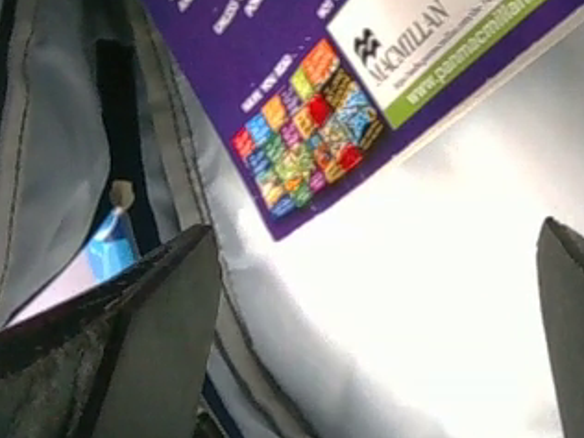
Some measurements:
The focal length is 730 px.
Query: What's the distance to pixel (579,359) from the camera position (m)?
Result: 0.115m
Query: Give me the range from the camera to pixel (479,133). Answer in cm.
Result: 17.9cm
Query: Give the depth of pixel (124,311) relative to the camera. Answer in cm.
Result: 10.2cm
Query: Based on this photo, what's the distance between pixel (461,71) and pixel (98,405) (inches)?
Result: 3.4in
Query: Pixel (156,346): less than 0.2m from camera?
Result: yes
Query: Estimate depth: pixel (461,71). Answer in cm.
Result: 13.4cm
